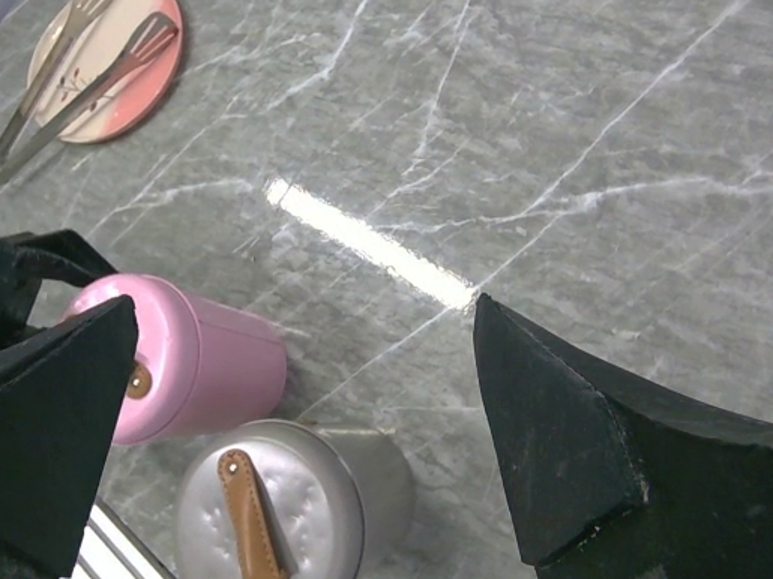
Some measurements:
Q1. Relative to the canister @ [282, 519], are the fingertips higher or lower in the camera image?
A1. higher

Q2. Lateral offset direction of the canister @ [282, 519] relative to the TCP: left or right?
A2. left

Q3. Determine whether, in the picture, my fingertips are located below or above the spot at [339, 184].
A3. below

